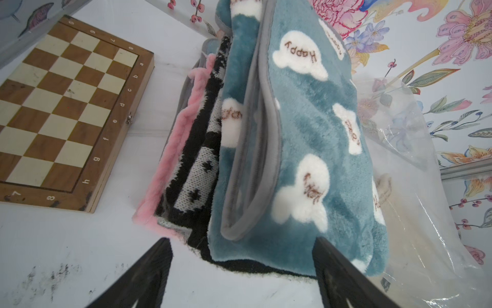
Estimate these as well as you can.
> How far does the arm still need to advance before the fingertips are even with the pink blanket at (170,150)? Report lengths in cm.
13.7 centimetres
> In the image from the wrist camera, what shift lines the gripper up on the chessboard at (57,112)? Report lengths in cm.
22.1 centimetres left; 3.4 centimetres up
> Measure the sideways offset of the black-and-white knit blanket at (197,170) from the jaws. Report lengths in cm.
4.5 centimetres left
> can u tell if the pink blanket at (170,150) is left or right of gripper
Left
